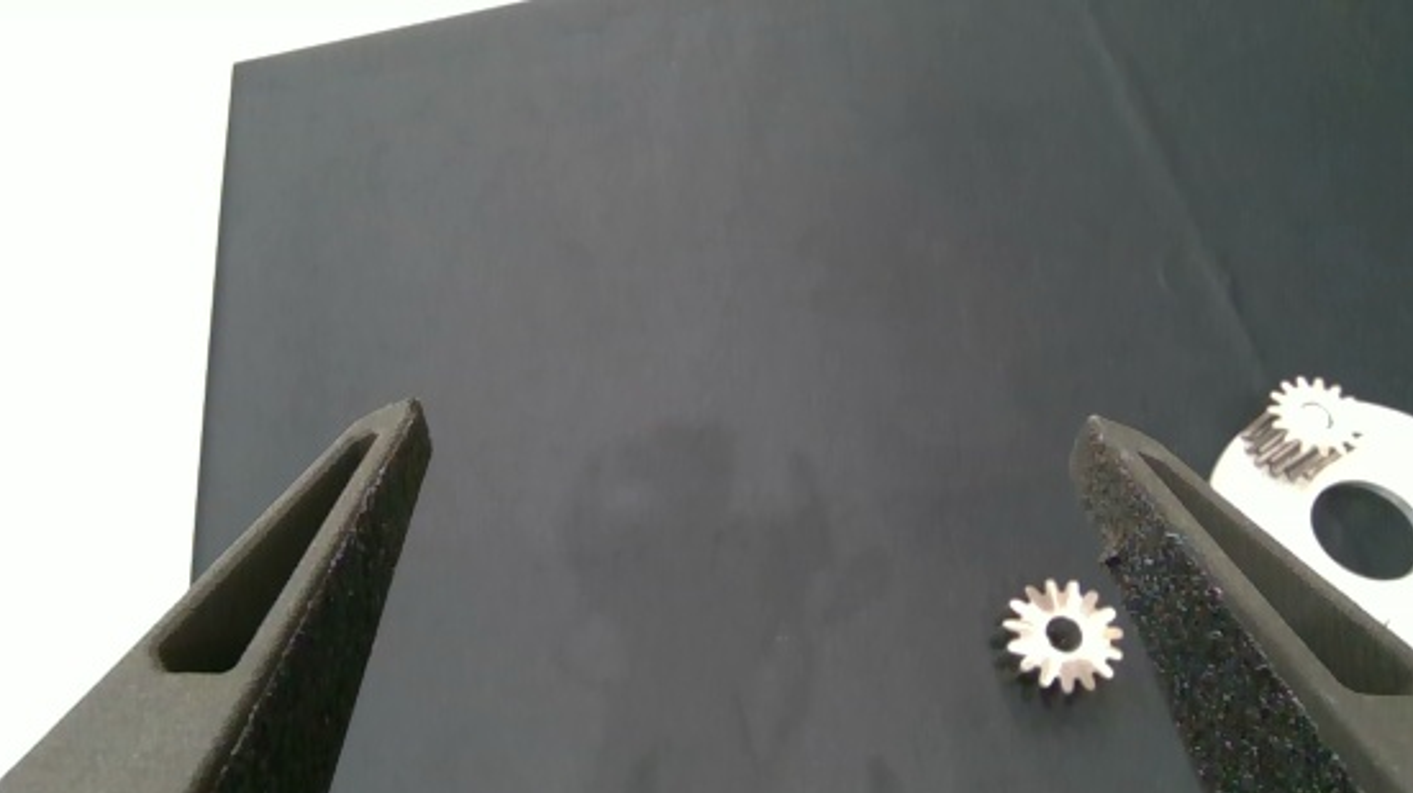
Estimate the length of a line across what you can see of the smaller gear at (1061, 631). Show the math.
True span ≈ 4.5 cm
Opposite edges: (1044, 585), (1081, 683)
Span in the image = √((1081 − 1044)² + (683 − 585)²) = 105 px
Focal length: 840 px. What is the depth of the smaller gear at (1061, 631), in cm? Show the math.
Distance from the camera = focal length × true span ÷ span in the image = 840 × 4.5 ÷ 105 = 36.0 cm
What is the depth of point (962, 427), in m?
0.45
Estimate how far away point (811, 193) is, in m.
0.52
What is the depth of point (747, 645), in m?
0.41
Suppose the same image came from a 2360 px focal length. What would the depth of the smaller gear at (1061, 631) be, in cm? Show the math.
Distance from the camera = focal length × true span ÷ span in the image = 2360 × 4.5 ÷ 105 = 101.1 cm
